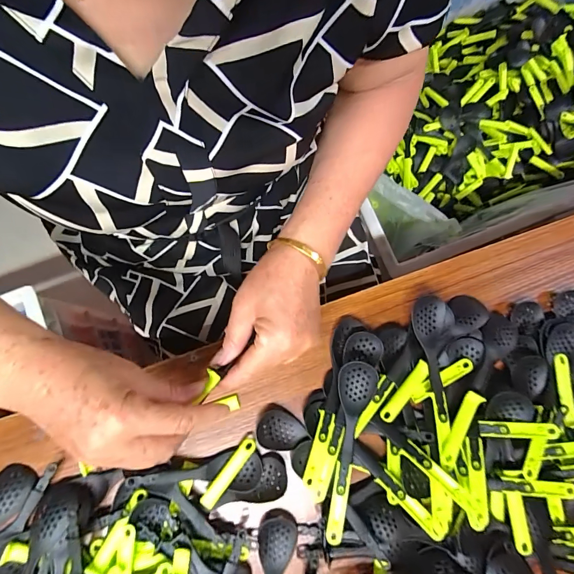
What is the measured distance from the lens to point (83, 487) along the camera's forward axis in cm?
35.8

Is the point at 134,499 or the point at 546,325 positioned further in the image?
the point at 546,325

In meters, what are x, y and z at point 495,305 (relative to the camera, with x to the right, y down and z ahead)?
(0.250, 0.022, 0.422)

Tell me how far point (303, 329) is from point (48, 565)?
336 mm

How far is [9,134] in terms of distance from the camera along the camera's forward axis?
0.19 metres

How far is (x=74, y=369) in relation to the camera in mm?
256

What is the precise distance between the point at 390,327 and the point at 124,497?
33.4cm

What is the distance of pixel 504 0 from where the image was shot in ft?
3.05

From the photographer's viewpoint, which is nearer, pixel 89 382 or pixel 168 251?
pixel 89 382

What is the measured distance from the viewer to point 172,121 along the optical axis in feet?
0.72

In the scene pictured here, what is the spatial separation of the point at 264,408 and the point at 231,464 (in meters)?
0.06

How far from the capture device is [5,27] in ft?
0.53

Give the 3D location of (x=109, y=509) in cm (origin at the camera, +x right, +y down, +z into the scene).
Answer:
(-18.1, 22.6, 35.8)

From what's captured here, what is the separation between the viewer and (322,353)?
0.40 meters

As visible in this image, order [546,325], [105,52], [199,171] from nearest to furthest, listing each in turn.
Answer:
[105,52] < [199,171] < [546,325]

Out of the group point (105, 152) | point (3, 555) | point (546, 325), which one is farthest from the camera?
point (546, 325)

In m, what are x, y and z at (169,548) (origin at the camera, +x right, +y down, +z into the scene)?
(-0.115, 0.256, 0.345)

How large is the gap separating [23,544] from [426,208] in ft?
2.31

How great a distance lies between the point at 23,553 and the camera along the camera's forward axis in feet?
1.12

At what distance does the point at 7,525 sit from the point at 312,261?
39.7cm

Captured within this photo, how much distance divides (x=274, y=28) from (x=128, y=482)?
392 millimetres

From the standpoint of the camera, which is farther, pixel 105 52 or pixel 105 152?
pixel 105 152

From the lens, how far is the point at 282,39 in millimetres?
201
